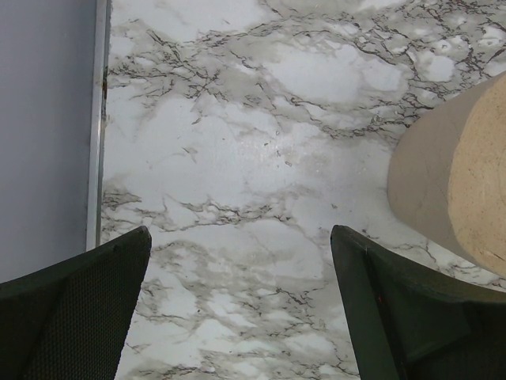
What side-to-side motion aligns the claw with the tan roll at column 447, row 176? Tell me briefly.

10 cm right, roughly.

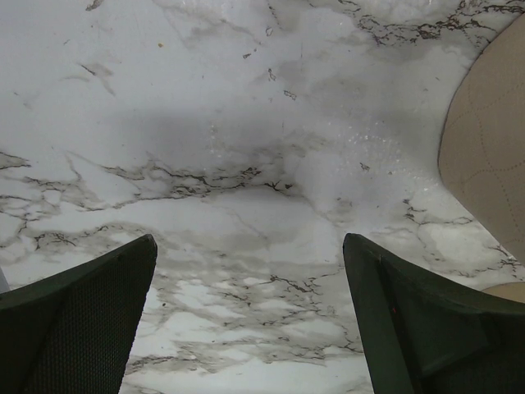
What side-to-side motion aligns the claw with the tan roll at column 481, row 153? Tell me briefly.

9 cm right, roughly.

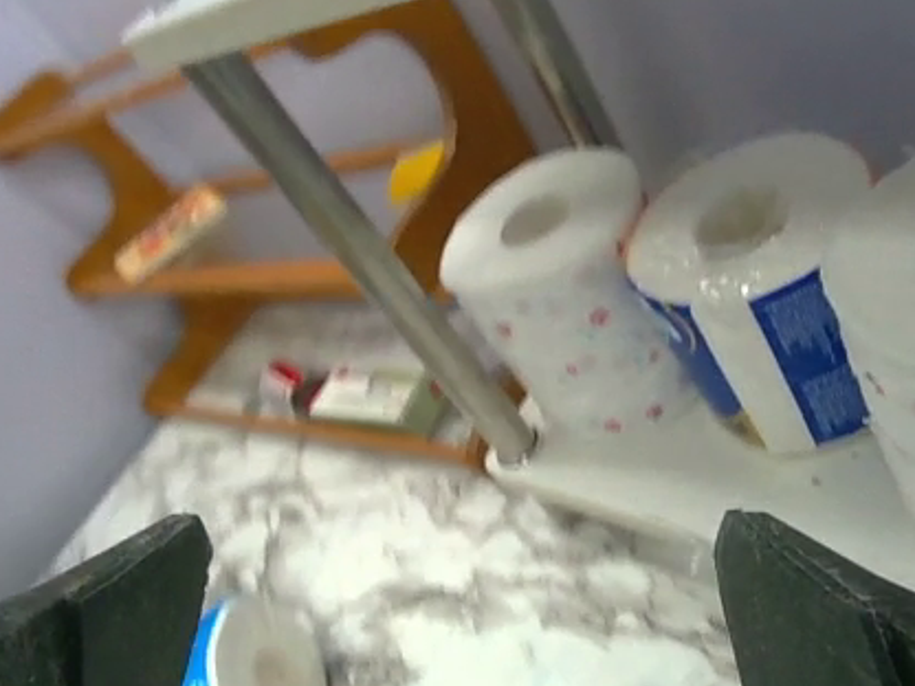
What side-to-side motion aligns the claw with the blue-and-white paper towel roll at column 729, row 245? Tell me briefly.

10 cm right, roughly.

